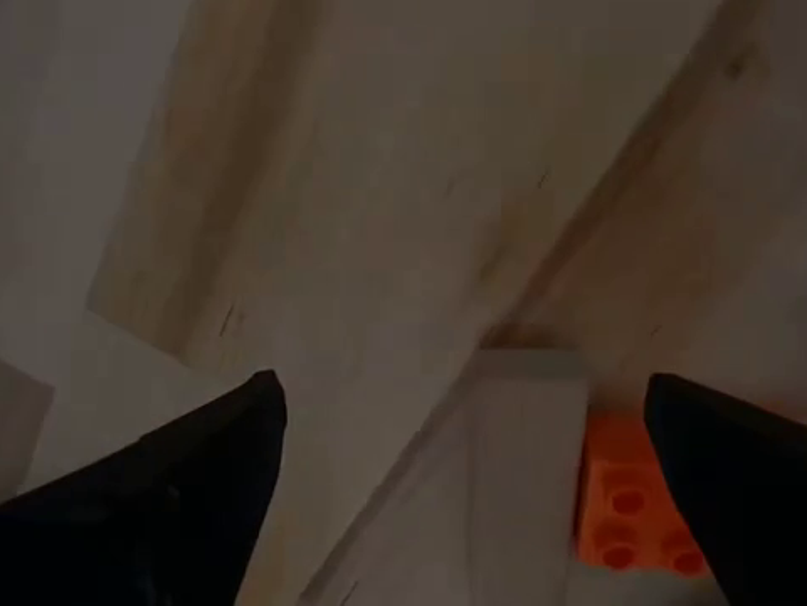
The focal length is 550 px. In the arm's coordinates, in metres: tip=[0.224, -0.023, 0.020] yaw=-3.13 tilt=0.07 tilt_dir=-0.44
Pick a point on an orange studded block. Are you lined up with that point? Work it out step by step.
Orange studded block: pixel (634, 536)
Going straight down, the gripper lands at: (472, 350)
Error right in the picture ≈ 0.039 m
Error up in the picture ≈ -0.039 m
Picture right, in the arm's axes = (cos(yaw), sin(yaw)) = (cos(-3.13), sin(-3.13)) = (-1.000, -0.012)
Picture up, in the arm's axes = (-sin(yaw), cos(yaw)) = (0.012, -1.000)
Move = error right × picture right + error up × picture up = 0.039 × (-1.000, -0.012) + (-0.039) × (0.012, -1.000) = (-0.039, 0.039) m
Goal = tip + move = (0.224, -0.023) + (-0.039, 0.039) = (0.185, 0.016) m
Distance to move = √((-0.039)² + 0.039²) = 0.055 m
Lined up (within 0.02 m)? 0.055 ≥ 0.02, so no
